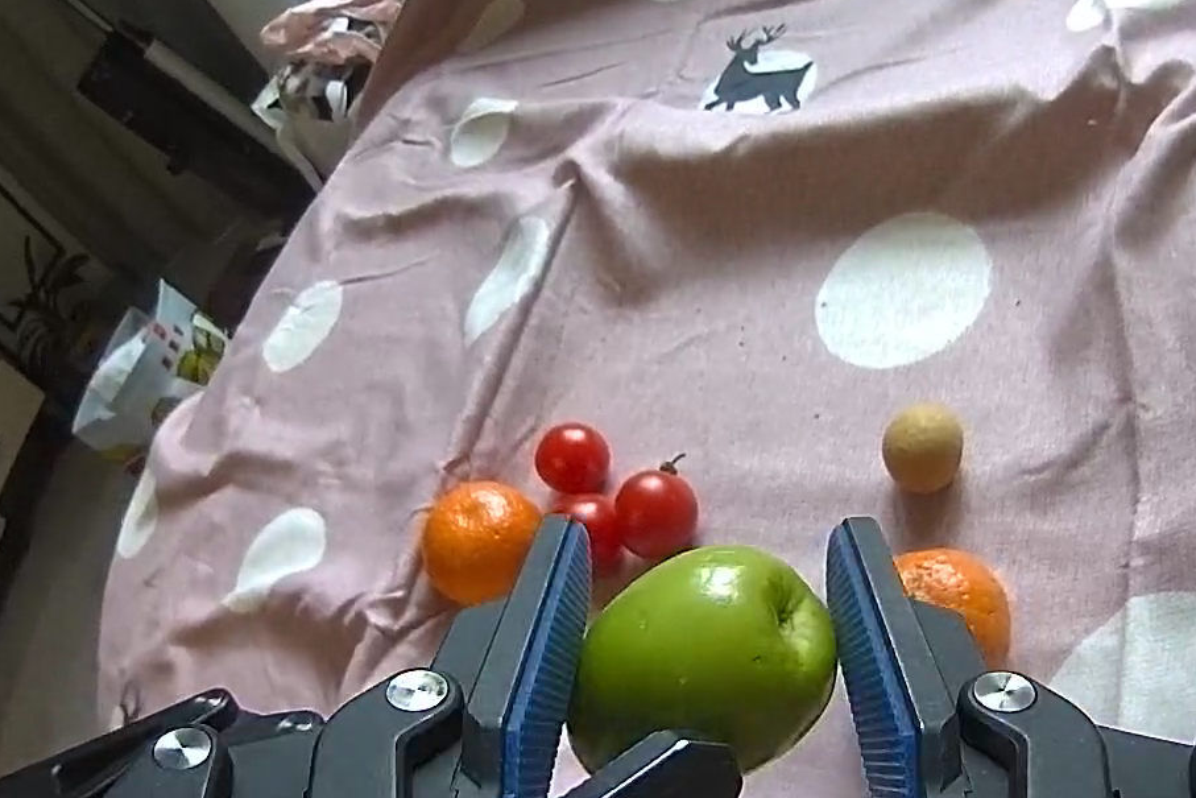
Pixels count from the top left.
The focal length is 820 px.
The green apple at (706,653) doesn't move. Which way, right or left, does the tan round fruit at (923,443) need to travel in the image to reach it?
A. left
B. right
A. left
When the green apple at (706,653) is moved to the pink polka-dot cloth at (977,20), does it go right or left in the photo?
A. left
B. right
B. right
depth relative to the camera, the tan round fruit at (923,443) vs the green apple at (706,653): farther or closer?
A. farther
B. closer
A. farther
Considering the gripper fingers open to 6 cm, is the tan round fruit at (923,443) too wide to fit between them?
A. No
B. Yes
A. No
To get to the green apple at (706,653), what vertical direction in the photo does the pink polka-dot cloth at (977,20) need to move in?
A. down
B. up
A. down
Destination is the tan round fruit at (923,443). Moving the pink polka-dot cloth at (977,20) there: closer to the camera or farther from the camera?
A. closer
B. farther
A. closer
